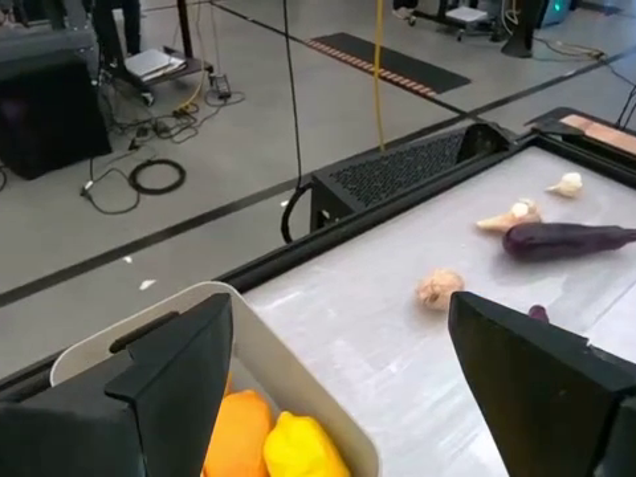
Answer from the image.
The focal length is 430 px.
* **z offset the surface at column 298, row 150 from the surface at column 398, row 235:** 1.8 m
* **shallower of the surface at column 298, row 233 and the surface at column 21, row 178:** the surface at column 298, row 233
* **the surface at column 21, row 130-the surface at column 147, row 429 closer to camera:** the surface at column 147, row 429
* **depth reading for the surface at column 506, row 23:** 4.0 m
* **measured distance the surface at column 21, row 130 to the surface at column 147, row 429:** 2.4 m
